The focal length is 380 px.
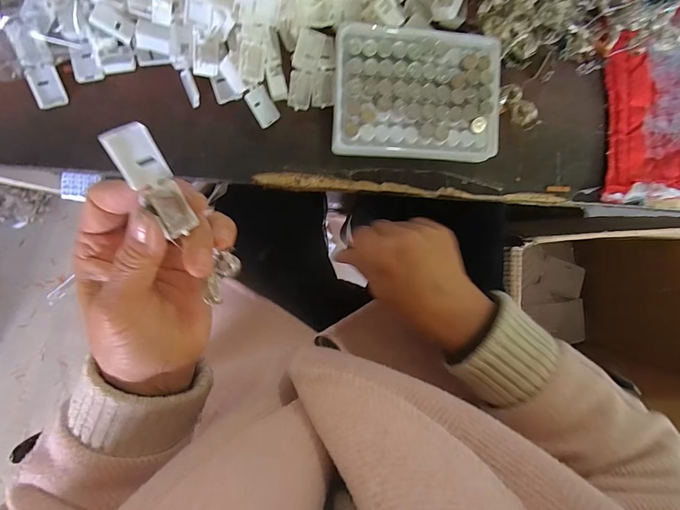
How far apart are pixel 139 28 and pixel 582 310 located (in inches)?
44.24

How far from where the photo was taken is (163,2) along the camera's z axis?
0.852ft

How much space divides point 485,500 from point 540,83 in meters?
0.326

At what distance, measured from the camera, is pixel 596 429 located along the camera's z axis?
0.269 metres

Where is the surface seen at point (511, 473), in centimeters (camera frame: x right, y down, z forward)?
(8.6, 11.0, 18.9)

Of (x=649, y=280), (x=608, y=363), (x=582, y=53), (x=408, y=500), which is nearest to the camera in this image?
(x=408, y=500)

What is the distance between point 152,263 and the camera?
0.191 meters

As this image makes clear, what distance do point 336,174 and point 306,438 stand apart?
0.199 metres

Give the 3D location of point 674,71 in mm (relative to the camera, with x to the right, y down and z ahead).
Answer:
(302, -165, 338)

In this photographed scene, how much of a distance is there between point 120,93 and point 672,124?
1.569 feet

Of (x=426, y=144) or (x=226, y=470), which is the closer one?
(x=226, y=470)

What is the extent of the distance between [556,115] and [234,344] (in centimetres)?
39.1

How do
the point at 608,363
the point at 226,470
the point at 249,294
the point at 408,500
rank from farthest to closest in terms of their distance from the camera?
the point at 608,363 → the point at 249,294 → the point at 226,470 → the point at 408,500

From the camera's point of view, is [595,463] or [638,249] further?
[638,249]

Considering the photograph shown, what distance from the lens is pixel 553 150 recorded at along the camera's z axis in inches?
13.31

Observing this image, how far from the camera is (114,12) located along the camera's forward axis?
0.895 ft

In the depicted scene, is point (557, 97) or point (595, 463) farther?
point (557, 97)

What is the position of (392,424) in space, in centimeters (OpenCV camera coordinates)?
(2.6, 8.5, 18.8)

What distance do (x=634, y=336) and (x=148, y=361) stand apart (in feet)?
3.525

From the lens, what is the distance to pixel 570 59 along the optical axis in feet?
1.094

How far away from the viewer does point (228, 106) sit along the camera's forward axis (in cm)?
29.6

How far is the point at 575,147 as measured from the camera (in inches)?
13.33

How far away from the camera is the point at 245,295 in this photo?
425 millimetres
